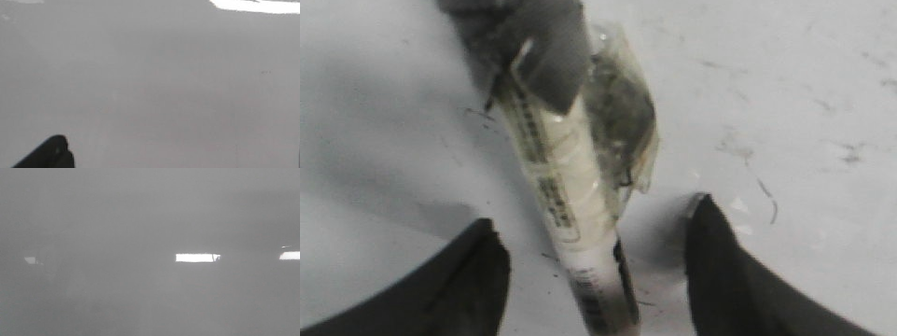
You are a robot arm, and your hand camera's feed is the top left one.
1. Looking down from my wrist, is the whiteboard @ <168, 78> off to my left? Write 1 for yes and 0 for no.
1
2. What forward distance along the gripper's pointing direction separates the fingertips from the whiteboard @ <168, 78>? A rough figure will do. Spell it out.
Nine inches.
